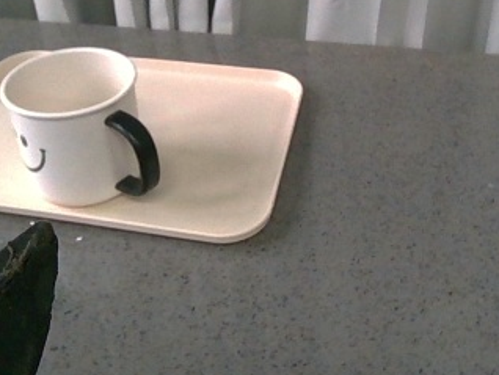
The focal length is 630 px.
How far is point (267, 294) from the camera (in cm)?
39.6
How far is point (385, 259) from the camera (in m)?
0.42
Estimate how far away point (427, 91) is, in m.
0.61
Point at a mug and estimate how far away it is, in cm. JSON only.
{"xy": [68, 99], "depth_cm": 49.4}
